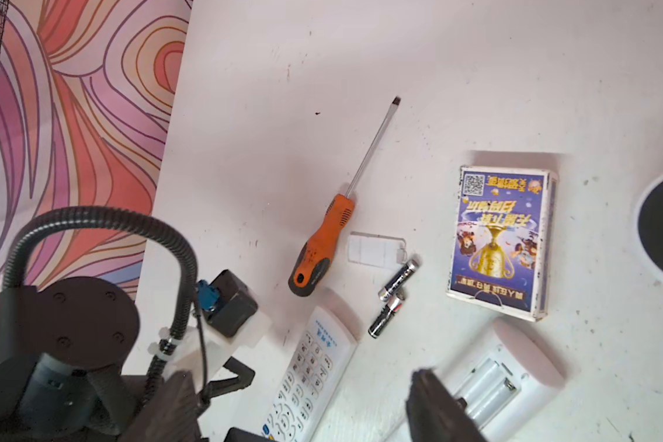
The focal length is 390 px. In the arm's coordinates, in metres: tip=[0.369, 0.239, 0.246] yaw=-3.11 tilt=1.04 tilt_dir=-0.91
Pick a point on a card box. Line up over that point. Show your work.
Card box: at (500, 236)
Spot straight below the gripper: (553, 333)
Offset right in the image ≈ -0.016 m
Offset up in the image ≈ 0.058 m
Image right, in the arm's axes = (cos(yaw), sin(yaw)) = (cos(-3.11), sin(-3.11)) = (-1.000, -0.032)
Image up, in the arm's axes = (-sin(yaw), cos(yaw)) = (0.032, -1.000)
Move = offset right · image right + offset up · image up = -0.016 · (-1.000, -0.032) + 0.058 · (0.032, -1.000) = (0.018, -0.057) m
New position = tip + move = (0.369, 0.239) + (0.018, -0.057) = (0.387, 0.182) m
Distance to move = √(0.018² + (-0.057)²) = 0.060 m
Already lined up (within 0.02 m)? 0.060 ≥ 0.02, so no
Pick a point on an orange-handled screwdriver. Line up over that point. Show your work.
Orange-handled screwdriver: at (323, 243)
Spot straight below the gripper: (553, 333)
Offset right in the image ≈ -0.175 m
Offset up in the image ≈ 0.069 m
Image right, in the arm's axes = (cos(yaw), sin(yaw)) = (cos(-3.11), sin(-3.11)) = (-1.000, -0.032)
Image up, in the arm's axes = (-sin(yaw), cos(yaw)) = (0.032, -1.000)
Move = offset right · image right + offset up · image up = -0.175 · (-1.000, -0.032) + 0.069 · (0.032, -1.000) = (0.177, -0.063) m
New position = tip + move = (0.369, 0.239) + (0.177, -0.063) = (0.546, 0.176) m
Distance to move = √(0.177² + (-0.063)²) = 0.188 m
Already lined up (within 0.02 m)? 0.188 ≥ 0.02, so no
